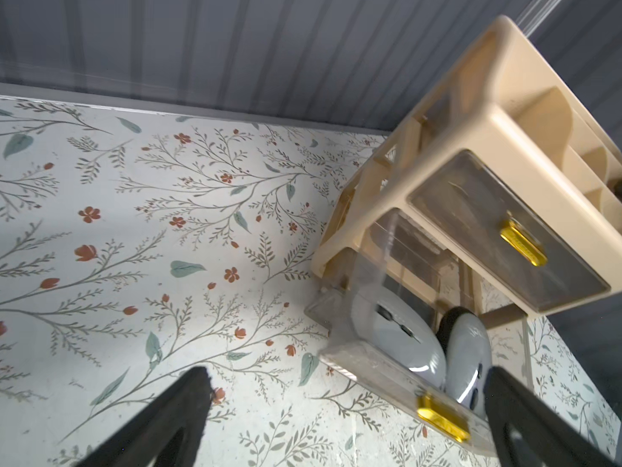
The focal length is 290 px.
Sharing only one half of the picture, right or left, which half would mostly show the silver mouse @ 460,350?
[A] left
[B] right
B

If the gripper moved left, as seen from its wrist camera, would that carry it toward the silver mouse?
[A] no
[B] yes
A

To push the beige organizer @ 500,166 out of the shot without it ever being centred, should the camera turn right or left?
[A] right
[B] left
B

